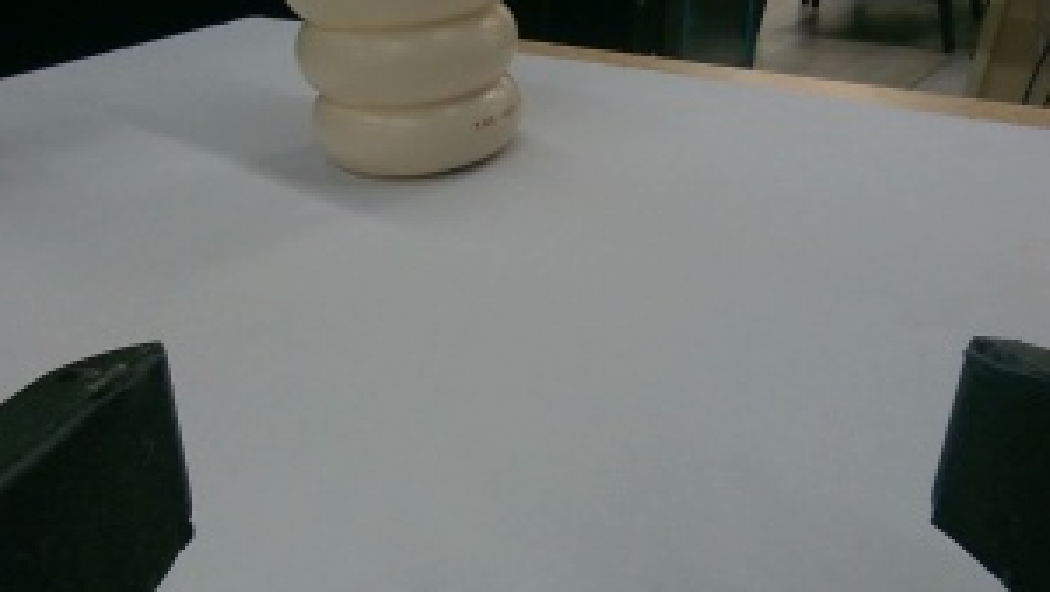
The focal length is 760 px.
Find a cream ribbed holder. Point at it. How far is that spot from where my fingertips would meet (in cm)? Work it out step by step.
Where the fingertips would meet: pixel (566, 425), depth ≈ 11.2 cm
Cream ribbed holder: pixel (407, 68), depth ≈ 32.3 cm
Ahead = object depth - fingertip depth = 32.3 - 11.2 = 21.1 cm
Right of the fingertips ≈ -5.1 cm
Down from the fingertips ≈ -13.9 cm
Total distance = √(ahead² + right² + down²) = √(21.1² + (-5.1)² + (-13.9)²) = 25.8 cm
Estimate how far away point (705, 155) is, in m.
0.354
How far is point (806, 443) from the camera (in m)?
0.193
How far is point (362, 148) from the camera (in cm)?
34.6
